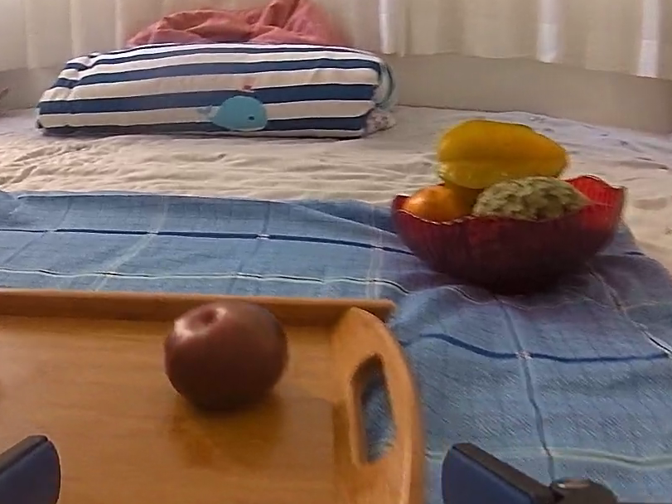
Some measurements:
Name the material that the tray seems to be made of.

Wood

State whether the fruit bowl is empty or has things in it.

It has things in it

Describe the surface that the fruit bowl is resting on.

The bowl is resting on a blue cloth with a pattern of crossing lines.

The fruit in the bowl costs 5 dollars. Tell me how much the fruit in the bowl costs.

The fruit in the bowl costs 5 dollars.

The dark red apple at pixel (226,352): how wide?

approx. 2.5 in

